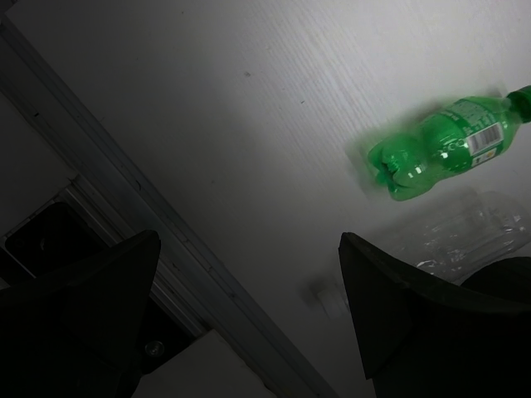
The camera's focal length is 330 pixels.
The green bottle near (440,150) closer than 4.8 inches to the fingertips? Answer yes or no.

no

